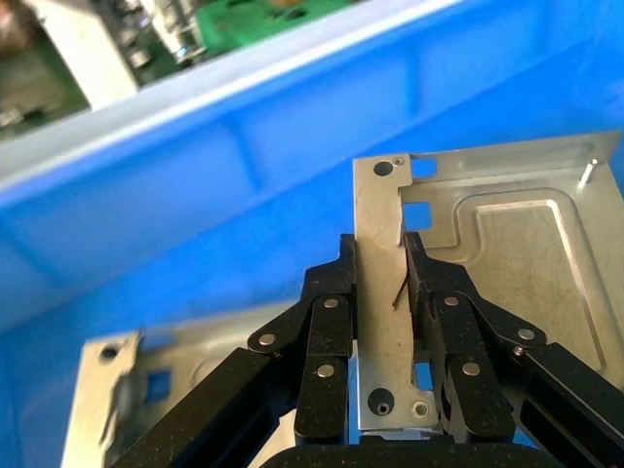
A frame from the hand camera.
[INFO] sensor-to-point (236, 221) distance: 0.256 m.
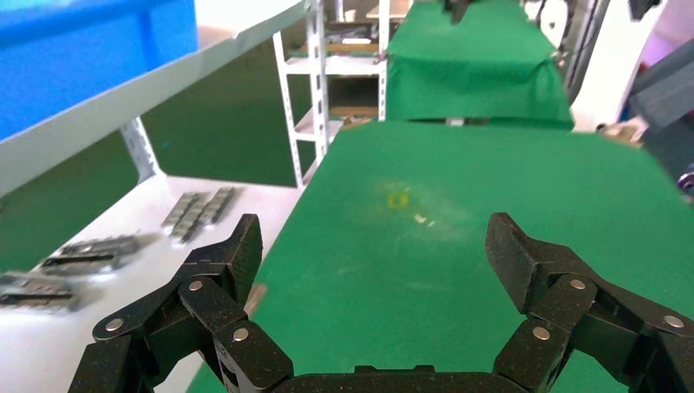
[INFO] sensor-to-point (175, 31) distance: 0.280 m.
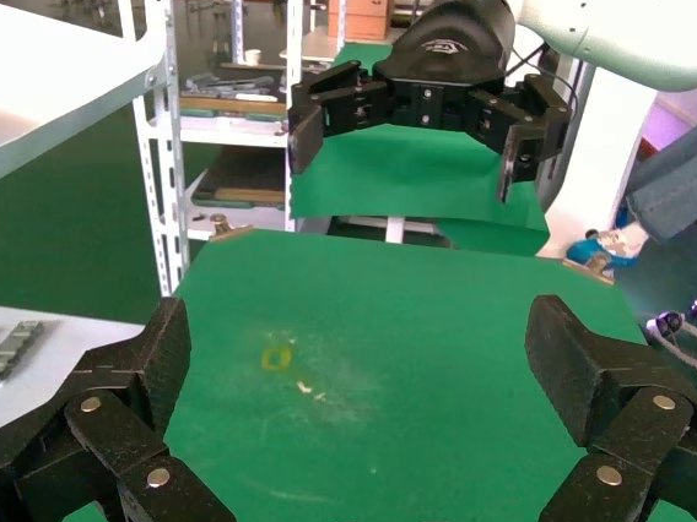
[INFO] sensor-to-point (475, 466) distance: 0.493 m.
